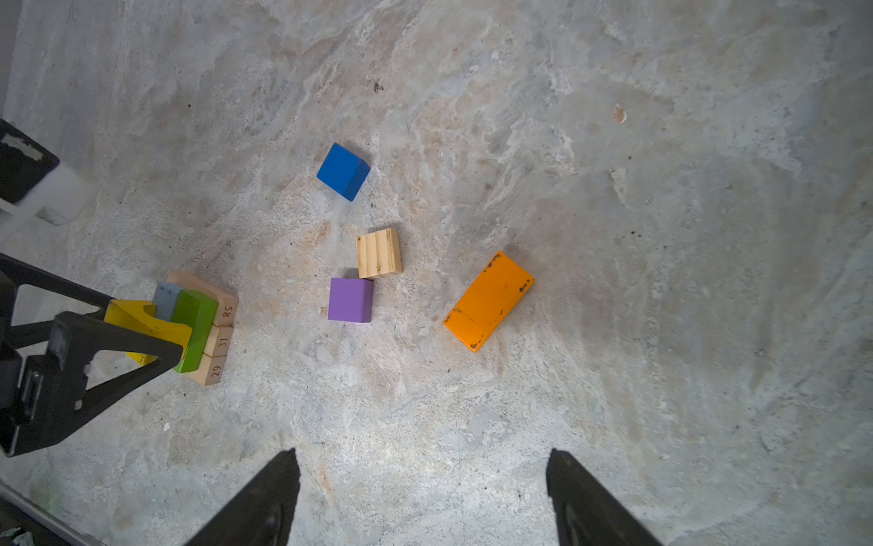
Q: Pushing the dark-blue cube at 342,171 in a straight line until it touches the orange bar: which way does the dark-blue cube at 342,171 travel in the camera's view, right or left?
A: right
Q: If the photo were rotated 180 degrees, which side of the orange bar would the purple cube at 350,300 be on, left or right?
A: right
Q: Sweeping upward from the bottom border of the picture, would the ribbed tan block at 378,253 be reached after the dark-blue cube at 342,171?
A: no
